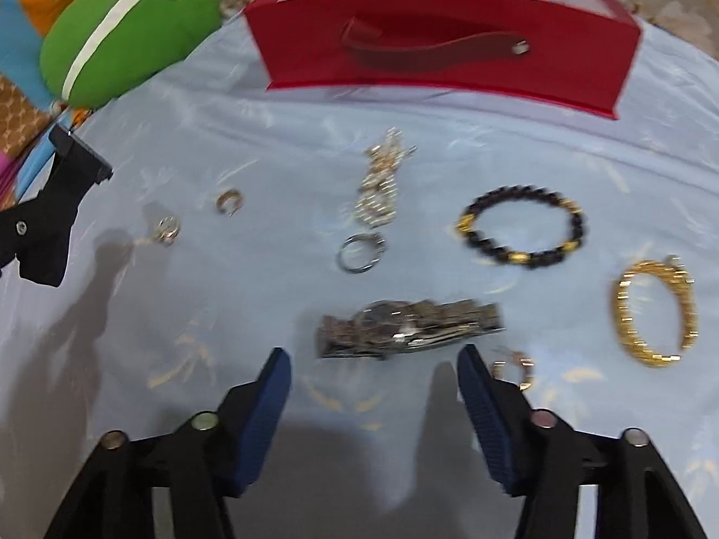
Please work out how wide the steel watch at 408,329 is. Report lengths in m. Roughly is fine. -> Around 0.02 m, I'd say.
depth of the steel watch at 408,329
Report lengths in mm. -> 138 mm from the camera.
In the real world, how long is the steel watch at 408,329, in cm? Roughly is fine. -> My estimate is 8 cm.
